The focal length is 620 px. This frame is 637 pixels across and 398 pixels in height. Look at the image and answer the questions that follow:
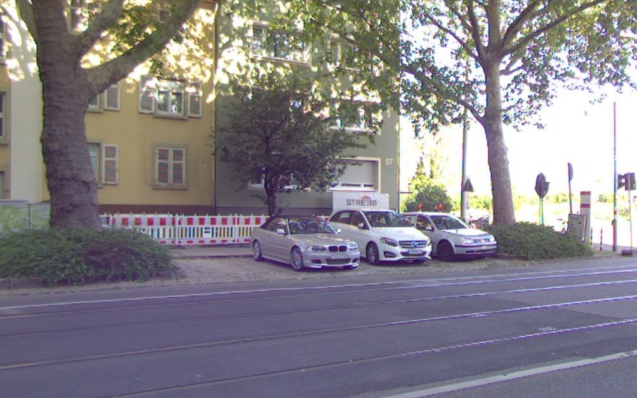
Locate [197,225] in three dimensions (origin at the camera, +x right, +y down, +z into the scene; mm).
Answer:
(-4058, 853, 21699)

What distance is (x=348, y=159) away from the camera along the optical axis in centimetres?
2672

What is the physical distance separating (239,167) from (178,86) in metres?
5.56

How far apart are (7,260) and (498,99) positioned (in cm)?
1670

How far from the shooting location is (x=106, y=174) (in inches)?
1039

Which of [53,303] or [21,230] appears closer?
[53,303]

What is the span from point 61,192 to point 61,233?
1086 millimetres

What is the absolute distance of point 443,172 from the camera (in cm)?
6616

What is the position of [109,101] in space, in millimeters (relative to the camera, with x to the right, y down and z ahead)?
(-8503, -3826, 26455)

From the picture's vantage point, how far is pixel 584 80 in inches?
1002

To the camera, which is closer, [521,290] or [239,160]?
[521,290]

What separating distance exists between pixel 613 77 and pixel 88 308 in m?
23.8

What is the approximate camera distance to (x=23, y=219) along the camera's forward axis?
16.5 metres

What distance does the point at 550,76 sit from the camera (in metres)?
24.9

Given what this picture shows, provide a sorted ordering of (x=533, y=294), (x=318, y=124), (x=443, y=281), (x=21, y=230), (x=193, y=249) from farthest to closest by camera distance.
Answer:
1. (x=318, y=124)
2. (x=193, y=249)
3. (x=21, y=230)
4. (x=443, y=281)
5. (x=533, y=294)

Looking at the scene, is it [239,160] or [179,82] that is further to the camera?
[179,82]

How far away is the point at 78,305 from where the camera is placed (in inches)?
360

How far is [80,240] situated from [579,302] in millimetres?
10181

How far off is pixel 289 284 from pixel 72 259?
4.83 meters

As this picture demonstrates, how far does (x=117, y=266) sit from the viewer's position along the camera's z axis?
44.5 feet

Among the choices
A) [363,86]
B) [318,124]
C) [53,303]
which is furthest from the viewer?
[318,124]

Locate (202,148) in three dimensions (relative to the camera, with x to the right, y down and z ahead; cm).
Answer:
(-510, -215, 2836)

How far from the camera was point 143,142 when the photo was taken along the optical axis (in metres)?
27.2
